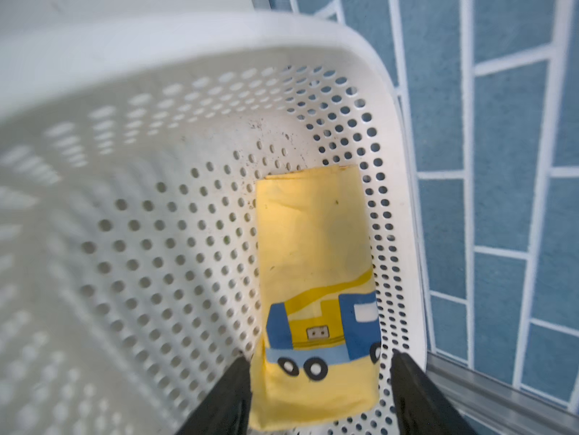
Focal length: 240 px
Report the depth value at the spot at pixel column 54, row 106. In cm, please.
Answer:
~7.0cm
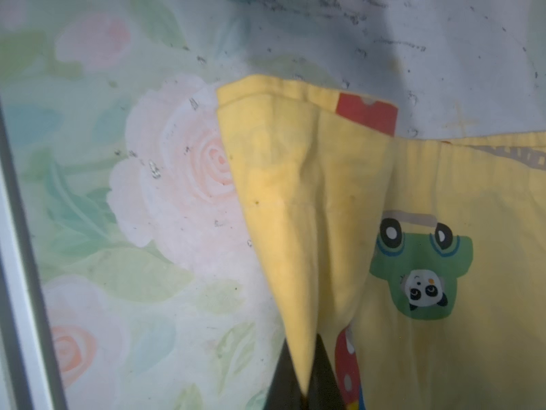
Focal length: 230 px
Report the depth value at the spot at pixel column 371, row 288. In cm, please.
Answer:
~13.8cm
